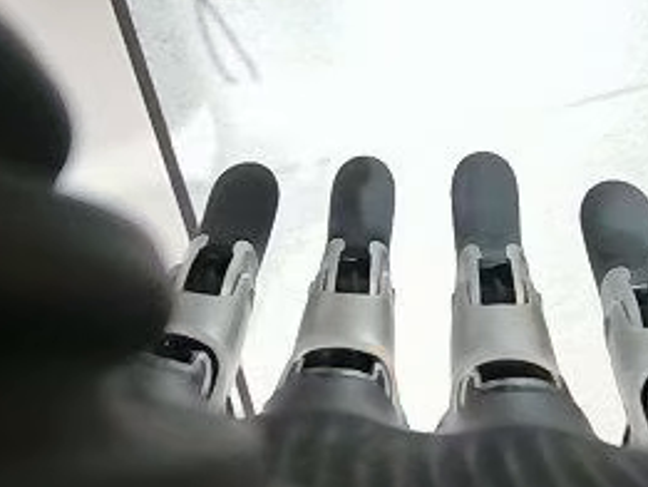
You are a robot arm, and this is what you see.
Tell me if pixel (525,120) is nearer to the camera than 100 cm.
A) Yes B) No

A

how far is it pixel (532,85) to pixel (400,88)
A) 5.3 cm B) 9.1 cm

B

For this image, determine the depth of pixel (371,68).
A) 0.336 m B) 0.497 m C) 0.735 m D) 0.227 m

B

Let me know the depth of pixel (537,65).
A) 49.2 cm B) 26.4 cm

A

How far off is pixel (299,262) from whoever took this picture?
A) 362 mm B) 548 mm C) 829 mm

B

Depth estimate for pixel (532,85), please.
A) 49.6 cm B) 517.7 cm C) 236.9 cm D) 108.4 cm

A

